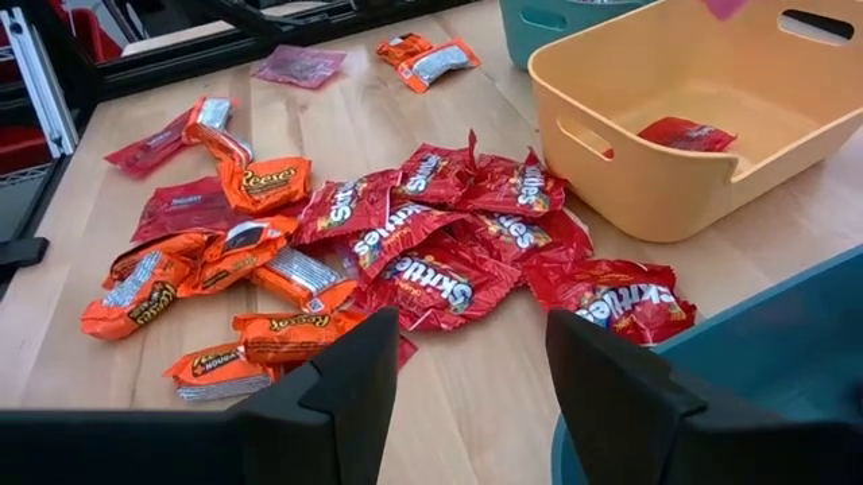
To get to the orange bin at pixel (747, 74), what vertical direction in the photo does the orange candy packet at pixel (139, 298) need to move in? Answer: up
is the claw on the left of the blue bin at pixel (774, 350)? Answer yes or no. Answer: yes
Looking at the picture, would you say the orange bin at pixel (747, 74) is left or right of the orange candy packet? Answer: right
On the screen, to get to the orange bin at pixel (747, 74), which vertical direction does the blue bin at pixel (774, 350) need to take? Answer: up
